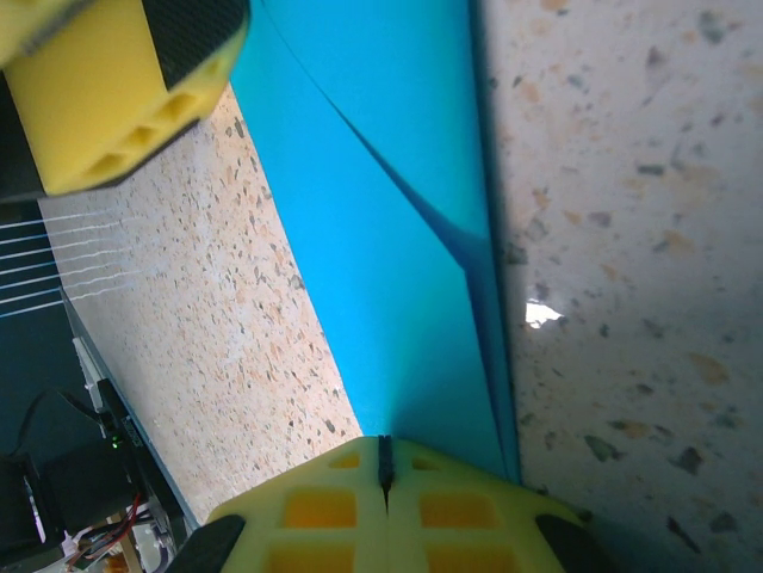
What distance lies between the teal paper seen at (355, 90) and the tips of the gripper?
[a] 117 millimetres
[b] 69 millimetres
b

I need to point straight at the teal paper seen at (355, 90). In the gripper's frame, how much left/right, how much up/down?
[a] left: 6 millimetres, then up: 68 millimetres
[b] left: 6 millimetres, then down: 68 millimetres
a

